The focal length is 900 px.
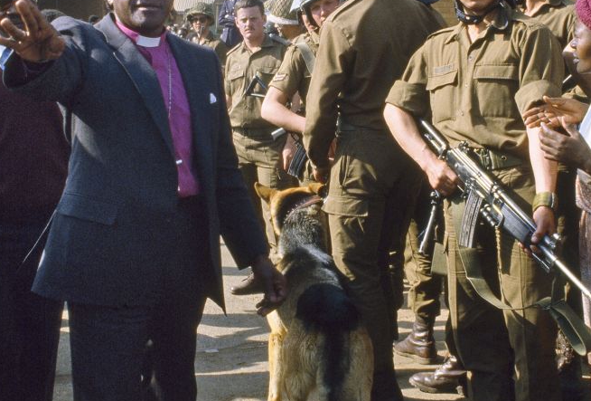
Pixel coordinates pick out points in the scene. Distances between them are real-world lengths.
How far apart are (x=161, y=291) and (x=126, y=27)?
936 millimetres

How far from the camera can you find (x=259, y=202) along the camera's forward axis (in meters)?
7.49

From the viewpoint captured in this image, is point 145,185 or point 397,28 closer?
point 145,185

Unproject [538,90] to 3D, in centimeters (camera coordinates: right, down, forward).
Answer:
(100, -45, 368)

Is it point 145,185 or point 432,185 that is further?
point 432,185

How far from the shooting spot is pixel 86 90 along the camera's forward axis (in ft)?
9.92

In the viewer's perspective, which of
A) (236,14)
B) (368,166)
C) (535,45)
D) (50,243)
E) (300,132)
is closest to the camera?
(50,243)

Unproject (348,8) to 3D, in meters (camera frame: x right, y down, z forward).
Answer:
(0.27, -0.99, 4.59)

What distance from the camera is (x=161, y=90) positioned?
311 cm

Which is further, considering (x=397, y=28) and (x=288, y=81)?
(x=288, y=81)

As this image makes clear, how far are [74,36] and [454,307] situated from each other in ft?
7.00

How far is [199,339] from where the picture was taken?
618 cm

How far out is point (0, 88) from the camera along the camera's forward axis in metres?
3.99

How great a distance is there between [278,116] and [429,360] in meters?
1.75

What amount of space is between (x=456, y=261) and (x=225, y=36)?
9.71 m

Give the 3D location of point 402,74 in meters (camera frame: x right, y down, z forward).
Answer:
(0.53, -0.63, 4.46)

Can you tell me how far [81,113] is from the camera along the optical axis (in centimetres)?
304

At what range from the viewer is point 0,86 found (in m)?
3.99

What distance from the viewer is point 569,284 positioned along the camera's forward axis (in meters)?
3.90

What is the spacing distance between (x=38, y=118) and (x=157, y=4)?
1.17m

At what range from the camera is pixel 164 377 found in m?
3.43

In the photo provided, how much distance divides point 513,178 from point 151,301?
1712 millimetres

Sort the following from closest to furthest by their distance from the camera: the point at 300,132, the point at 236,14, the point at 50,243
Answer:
the point at 50,243 → the point at 300,132 → the point at 236,14
